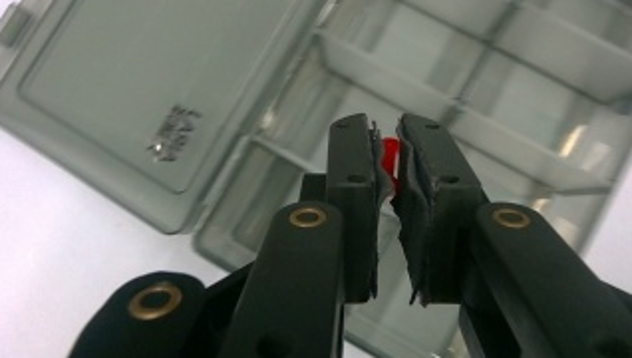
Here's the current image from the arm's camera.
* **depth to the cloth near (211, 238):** No cloth in this image.
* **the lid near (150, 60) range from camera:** 21.9 centimetres.
